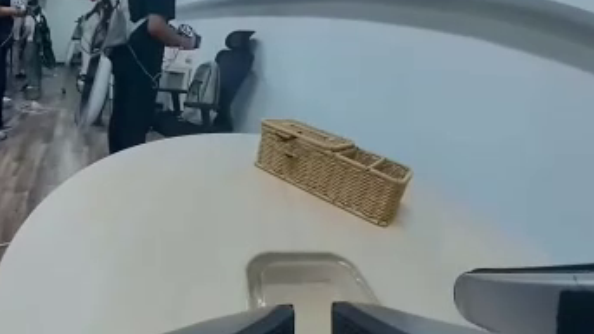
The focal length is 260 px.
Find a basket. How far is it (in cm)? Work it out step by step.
Location: (335, 172)
Edge pixels: (261, 137), (401, 200)
Size in the image = √((401 - 261)² + (200 - 137)²) = 154 px
Real size ≈ 29.3 cm
Depth = focal length · real size / size in the image = 260 · 29.3 / 154 = 49.5 cm
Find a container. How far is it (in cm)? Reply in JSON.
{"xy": [307, 276], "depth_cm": 24.2}
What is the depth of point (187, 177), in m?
0.430
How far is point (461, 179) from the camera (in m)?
1.045
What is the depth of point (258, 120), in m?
1.947
